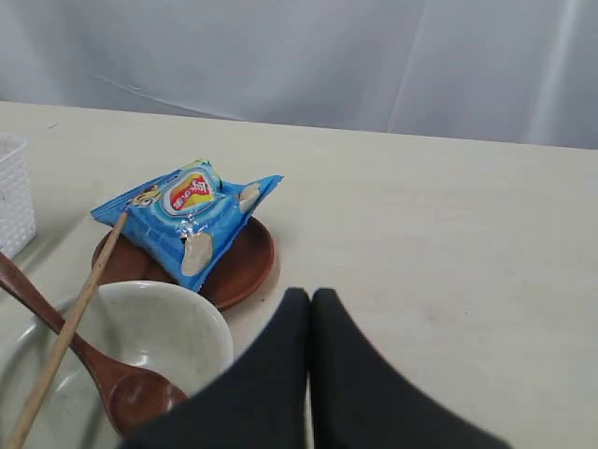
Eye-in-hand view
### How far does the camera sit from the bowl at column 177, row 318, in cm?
Roughly 31 cm from the viewpoint.

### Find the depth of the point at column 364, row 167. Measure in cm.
Roughly 59 cm from the viewpoint.

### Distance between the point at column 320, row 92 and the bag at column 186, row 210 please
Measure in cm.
That's roughly 58 cm.

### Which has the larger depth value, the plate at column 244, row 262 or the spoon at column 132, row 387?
That's the plate.

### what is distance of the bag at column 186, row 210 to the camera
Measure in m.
The depth is 0.38 m.

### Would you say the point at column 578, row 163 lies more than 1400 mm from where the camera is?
No.

